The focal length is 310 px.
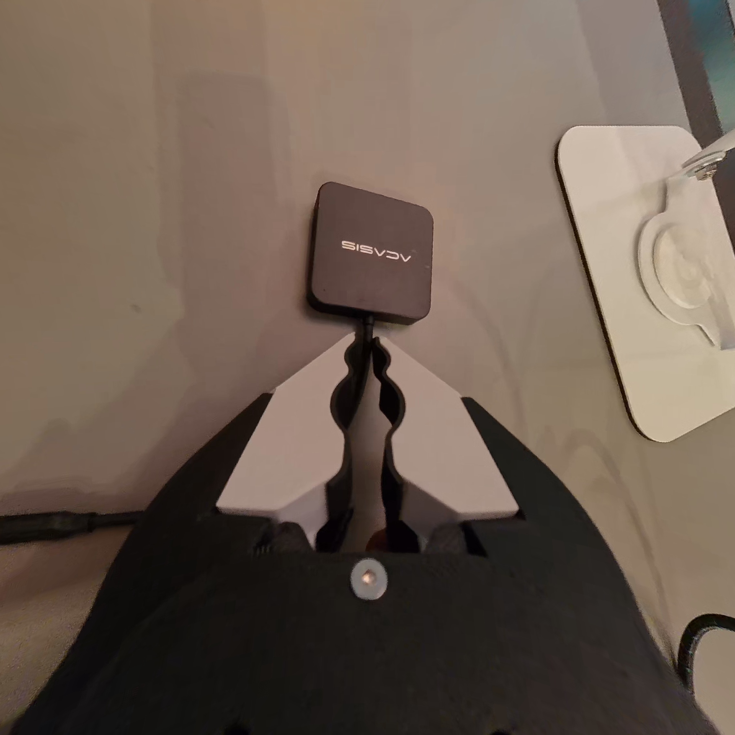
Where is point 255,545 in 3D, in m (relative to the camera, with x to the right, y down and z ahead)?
(-0.021, 0.033, 0.058)

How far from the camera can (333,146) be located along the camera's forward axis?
162mm

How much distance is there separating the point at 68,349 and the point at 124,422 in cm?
3.4

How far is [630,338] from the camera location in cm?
21.1

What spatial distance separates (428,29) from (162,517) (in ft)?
0.917

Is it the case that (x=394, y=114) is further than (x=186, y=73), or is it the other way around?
(x=394, y=114)

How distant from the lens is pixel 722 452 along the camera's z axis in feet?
0.765

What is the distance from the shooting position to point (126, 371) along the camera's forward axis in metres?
0.124

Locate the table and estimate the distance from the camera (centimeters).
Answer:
[159, 199], 13.4 centimeters

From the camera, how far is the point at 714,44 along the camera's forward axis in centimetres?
29.1

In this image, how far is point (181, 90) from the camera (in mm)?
141

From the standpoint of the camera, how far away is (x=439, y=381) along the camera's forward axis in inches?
4.02

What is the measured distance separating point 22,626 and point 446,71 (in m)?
0.329

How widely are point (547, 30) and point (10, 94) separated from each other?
1.043ft

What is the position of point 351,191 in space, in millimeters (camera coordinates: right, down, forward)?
(-8, -86, 152)

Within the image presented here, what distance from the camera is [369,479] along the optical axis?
0.149 metres

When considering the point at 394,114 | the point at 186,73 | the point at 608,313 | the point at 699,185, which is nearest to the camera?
the point at 186,73

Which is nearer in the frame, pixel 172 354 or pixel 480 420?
pixel 480 420
